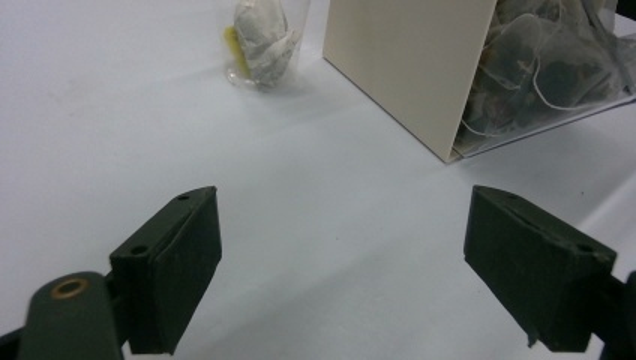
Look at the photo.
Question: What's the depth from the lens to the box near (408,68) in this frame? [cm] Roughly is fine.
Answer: Approx. 19cm

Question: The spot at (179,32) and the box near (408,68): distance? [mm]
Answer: Approx. 176mm

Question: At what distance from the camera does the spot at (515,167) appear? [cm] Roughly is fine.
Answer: Approx. 20cm

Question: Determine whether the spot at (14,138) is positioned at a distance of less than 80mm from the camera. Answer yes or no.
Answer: No

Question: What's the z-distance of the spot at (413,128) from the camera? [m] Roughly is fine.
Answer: Approx. 0.20m

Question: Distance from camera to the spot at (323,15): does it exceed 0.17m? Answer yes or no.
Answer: Yes

